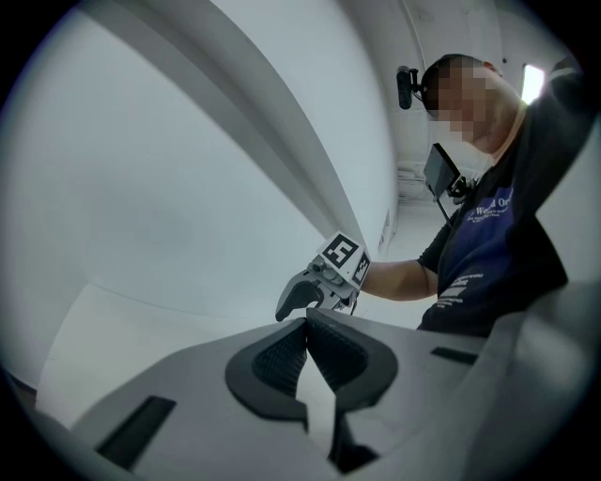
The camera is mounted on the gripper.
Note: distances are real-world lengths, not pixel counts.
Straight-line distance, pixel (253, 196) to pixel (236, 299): 39.9 centimetres.
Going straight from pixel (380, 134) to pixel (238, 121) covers 119.3 centimetres.
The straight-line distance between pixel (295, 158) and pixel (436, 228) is 275.4 centimetres.
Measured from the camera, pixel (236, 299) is 50.2 centimetres away.
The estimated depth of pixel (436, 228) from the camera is 196.1 centimetres.
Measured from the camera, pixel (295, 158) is 57.6 centimetres away.
